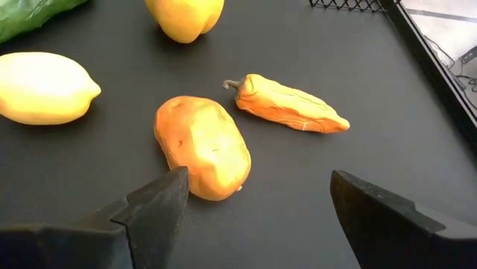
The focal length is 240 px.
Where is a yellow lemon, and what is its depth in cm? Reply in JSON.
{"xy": [48, 88], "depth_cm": 16.8}
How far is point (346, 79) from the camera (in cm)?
32.4
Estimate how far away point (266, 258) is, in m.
0.199
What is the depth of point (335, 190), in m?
0.103
